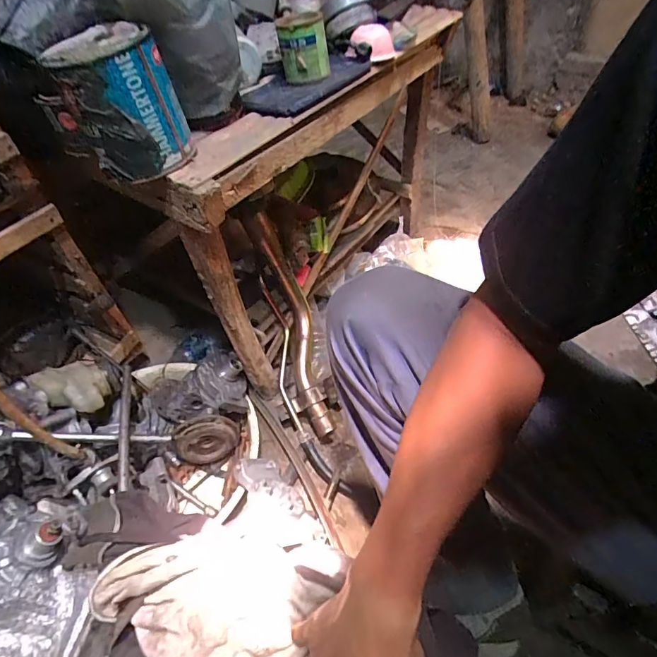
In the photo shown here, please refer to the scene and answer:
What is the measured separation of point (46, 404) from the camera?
28.77 inches

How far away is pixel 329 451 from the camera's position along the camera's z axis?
2.646 ft

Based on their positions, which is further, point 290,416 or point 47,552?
point 290,416

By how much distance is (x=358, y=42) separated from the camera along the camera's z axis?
62.6cm

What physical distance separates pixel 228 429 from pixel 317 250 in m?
0.372

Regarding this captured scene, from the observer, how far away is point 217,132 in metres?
0.547

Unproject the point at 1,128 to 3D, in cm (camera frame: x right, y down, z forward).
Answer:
(-39.9, -24.4, 52.6)

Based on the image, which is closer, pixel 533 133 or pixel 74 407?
pixel 74 407

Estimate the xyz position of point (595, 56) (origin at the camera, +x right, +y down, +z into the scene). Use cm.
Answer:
(89.5, -91.2, 144.6)

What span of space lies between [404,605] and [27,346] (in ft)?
2.575

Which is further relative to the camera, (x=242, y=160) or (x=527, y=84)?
(x=527, y=84)

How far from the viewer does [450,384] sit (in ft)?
1.110

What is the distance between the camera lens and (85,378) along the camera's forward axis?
73.5 centimetres

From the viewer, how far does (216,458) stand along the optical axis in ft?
2.571

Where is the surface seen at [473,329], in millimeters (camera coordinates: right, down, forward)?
(116, 0, 347)

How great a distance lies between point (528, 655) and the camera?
0.600 meters

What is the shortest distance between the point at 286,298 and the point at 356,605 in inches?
24.14

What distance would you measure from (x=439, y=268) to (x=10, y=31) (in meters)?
0.950

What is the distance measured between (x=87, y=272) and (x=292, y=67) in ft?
1.529

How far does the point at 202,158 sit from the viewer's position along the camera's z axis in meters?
0.508

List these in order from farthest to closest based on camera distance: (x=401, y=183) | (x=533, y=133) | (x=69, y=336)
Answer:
(x=533, y=133) → (x=401, y=183) → (x=69, y=336)

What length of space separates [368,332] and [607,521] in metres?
0.270

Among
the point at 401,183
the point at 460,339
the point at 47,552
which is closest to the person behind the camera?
the point at 460,339
